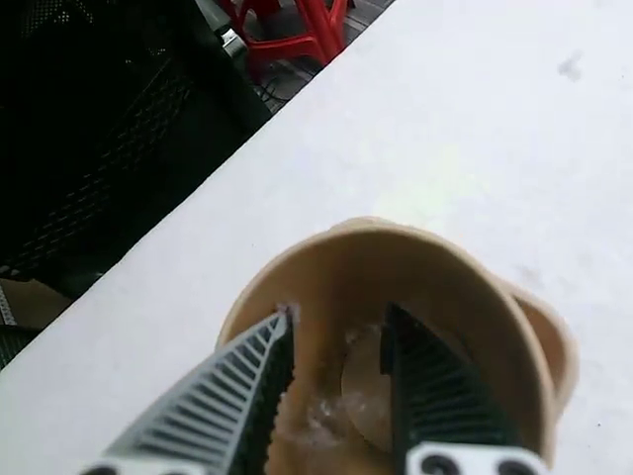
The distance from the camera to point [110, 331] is 0.350 m.
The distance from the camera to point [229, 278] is 0.334 m.
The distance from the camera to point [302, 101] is 0.379 m.
